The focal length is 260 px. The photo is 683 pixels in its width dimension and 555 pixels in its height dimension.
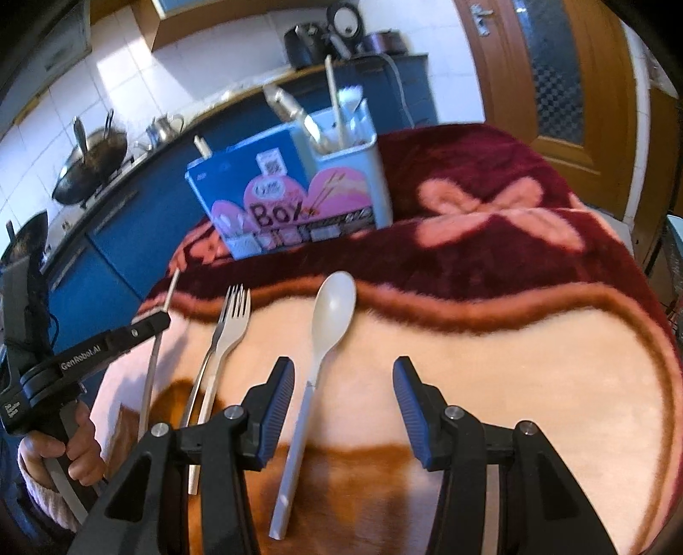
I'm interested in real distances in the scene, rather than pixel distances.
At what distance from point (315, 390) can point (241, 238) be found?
7.45 inches

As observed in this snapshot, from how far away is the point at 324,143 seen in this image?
0.721 feet

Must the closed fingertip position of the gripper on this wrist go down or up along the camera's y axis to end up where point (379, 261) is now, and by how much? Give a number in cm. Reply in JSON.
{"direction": "up", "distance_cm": 6.3}

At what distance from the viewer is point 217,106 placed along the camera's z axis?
49.4 centimetres

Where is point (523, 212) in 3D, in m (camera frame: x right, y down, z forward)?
(0.153, -0.071, 0.175)

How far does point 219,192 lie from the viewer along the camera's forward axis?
0.21m

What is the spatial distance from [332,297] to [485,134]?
0.37 m

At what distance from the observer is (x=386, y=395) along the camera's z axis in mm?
126

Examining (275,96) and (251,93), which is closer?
(275,96)

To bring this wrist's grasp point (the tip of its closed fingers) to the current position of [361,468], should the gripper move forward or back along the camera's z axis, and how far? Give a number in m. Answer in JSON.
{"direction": "back", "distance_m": 0.026}

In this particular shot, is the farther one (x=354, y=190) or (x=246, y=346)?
(x=354, y=190)

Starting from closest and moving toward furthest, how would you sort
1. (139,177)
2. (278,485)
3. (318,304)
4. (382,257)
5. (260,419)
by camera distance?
(260,419)
(278,485)
(318,304)
(382,257)
(139,177)

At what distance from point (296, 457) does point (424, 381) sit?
0.246ft

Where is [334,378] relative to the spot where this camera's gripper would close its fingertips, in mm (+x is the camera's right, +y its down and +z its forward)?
(-5, 10, 13)

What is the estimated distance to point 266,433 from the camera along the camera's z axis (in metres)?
0.07

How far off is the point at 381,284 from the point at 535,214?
0.485 ft

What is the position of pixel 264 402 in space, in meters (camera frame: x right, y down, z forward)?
(-0.028, 0.038, 0.084)

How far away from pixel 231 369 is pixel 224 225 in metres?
0.15

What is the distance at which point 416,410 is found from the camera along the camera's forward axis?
0.266 feet

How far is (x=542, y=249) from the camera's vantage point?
0.479ft

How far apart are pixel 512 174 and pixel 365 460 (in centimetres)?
29.7

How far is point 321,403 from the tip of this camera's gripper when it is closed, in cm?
2.6

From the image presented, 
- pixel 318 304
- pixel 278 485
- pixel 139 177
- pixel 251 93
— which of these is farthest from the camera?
pixel 251 93

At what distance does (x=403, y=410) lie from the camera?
0.10 meters

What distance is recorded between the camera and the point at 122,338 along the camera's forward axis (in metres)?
0.15

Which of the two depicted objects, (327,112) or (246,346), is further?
(327,112)

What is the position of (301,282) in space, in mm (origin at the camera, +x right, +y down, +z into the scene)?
(-33, -11, 208)
